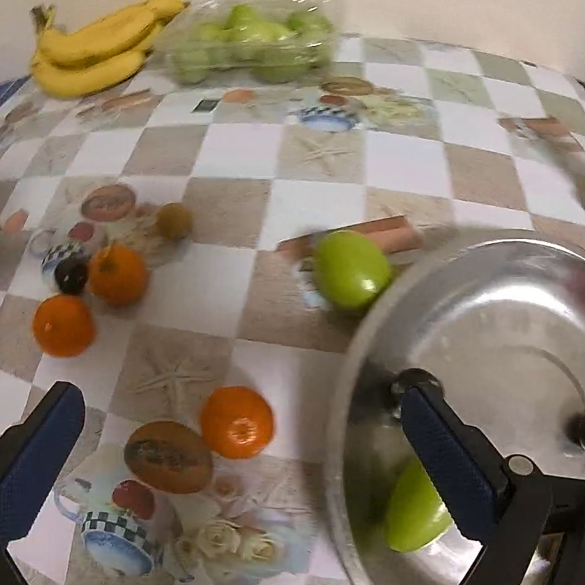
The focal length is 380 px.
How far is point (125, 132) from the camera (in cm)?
33.7
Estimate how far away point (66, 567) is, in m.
0.160
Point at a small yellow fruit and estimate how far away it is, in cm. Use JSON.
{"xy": [175, 220], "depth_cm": 24.7}
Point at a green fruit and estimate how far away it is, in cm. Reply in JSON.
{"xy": [352, 269], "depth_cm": 18.9}
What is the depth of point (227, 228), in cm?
25.8
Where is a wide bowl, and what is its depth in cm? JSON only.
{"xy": [529, 333], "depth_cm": 17.9}
